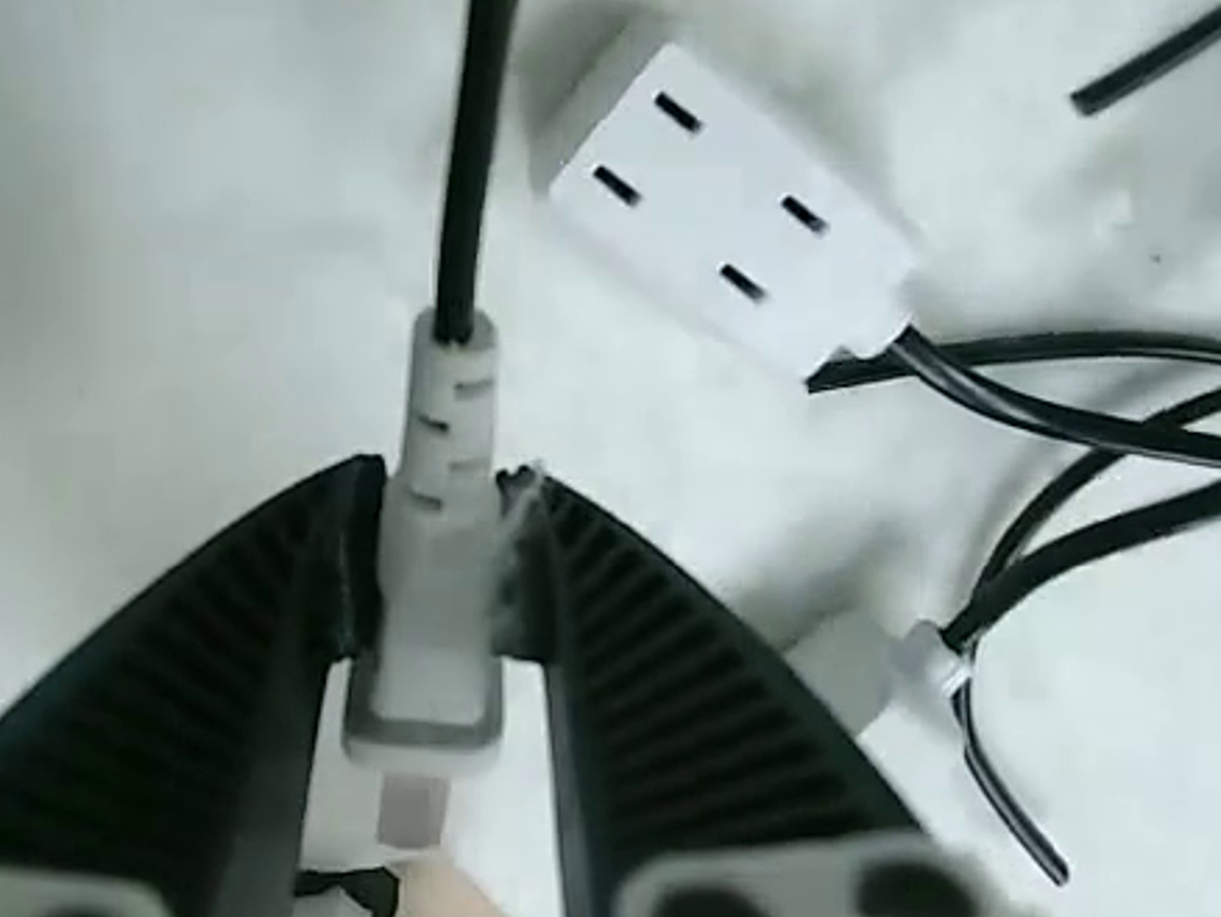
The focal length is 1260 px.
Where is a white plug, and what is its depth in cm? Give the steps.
Location: (687, 176)
Endpoints: (572, 101), (901, 326)
Apparent size = sqrt((901 - 572)^2 + (326 - 101)^2) = 399 px
Actual size ≈ 5.5 cm
Depth = focal length * actual size / apparent size = 1260 * 5.5 / 399 = 17.4 cm
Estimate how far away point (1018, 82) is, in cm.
17.6
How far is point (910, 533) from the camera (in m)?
0.202
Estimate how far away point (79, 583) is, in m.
0.204
